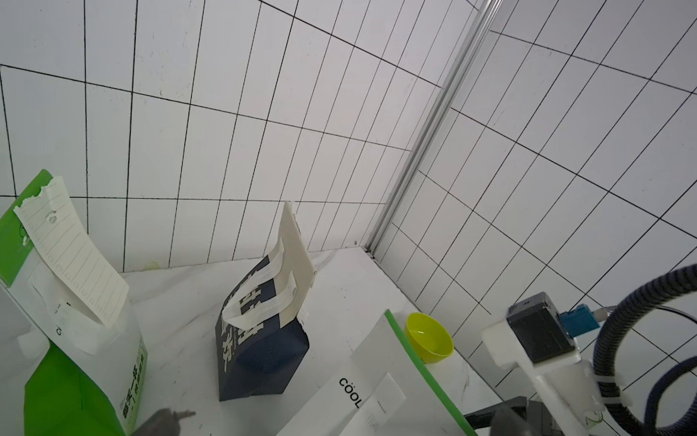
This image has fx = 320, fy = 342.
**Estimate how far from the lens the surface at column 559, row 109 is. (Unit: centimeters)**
68.4

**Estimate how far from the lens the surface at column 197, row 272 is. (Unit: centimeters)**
60.8

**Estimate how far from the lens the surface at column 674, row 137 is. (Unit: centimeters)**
57.5

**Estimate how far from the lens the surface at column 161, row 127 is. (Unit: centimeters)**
47.9

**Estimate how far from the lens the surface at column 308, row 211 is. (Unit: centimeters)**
78.1

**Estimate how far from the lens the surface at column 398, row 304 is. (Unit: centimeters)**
81.1

